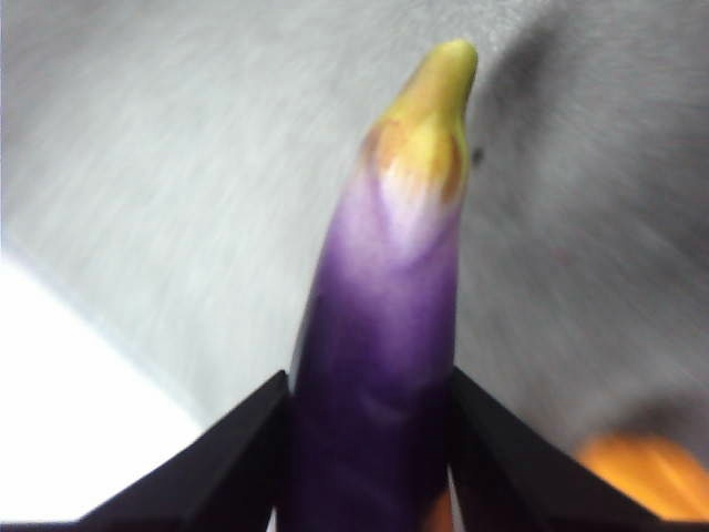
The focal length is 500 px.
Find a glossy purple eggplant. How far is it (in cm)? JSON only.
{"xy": [372, 362], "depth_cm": 8.7}
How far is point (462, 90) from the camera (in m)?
0.11
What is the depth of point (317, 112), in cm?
16.8
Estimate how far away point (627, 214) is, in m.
0.15
